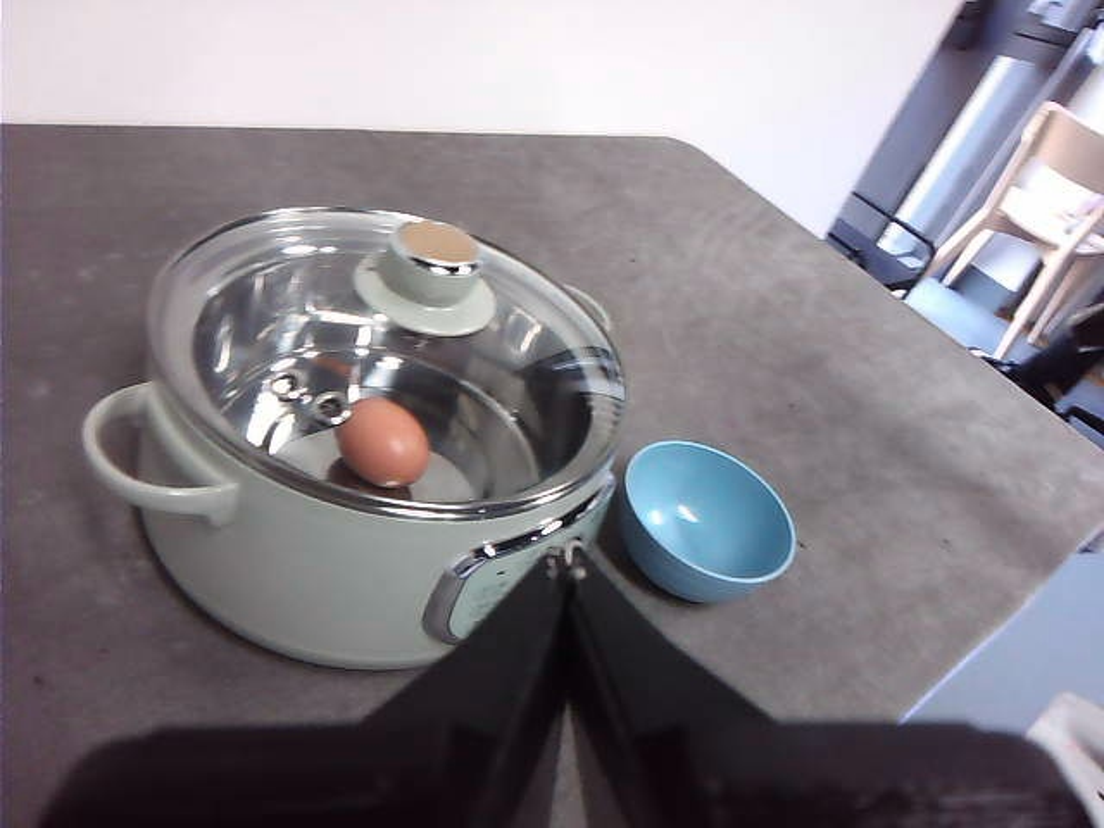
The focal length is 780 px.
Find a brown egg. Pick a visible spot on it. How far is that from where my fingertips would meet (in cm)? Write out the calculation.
Where the fingertips would meet: at (564, 573), depth: about 13.3 cm
Brown egg: at (383, 440), depth: about 42.0 cm
Forward = object depth - fingertip depth = 42.0 - 13.3 = 28.7 cm
Right of the fingertips: about -9.7 cm
Down from the fingertips: about -1.3 cm
Total distance = sqrt(forward^2 + right^2 + down^2) = sqrt(28.7^2 + (-9.7)^2 + (-1.3)^2) = 30.3 cm
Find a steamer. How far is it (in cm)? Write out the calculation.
Position in the image: (347, 568)
Edge pixels: (148, 330), (566, 542)
Apparent span = sqrt((566 - 148)^2 + (542 - 330)^2) = 469 px
True span: about 20.8 cm
Distance = focal length * true span / apparent span = 780 * 20.8 / 469 = 34.6 cm
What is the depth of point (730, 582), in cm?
45.3
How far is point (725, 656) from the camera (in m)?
0.492
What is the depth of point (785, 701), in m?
0.481
